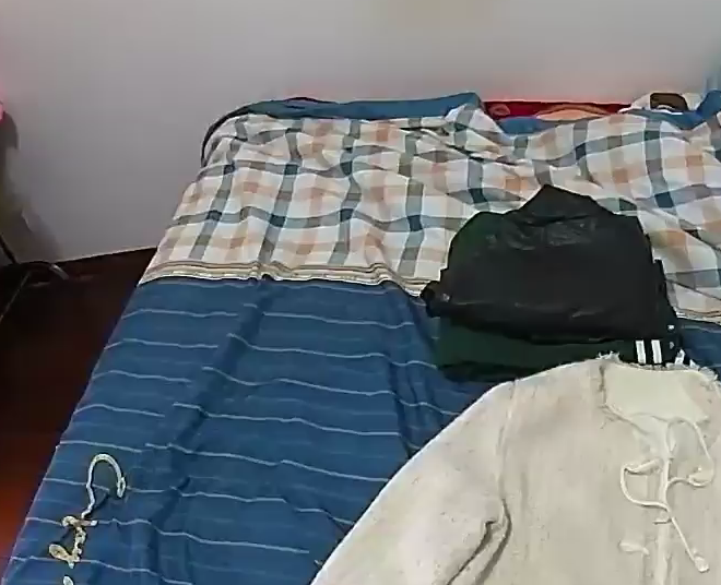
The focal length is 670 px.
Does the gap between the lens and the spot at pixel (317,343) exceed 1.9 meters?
no

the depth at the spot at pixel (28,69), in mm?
1554 millimeters

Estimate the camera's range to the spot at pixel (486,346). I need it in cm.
86.4 centimeters

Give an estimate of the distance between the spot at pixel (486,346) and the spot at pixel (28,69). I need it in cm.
143.7 centimeters

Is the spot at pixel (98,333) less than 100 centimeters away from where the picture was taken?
no

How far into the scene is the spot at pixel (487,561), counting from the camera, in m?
0.680 meters

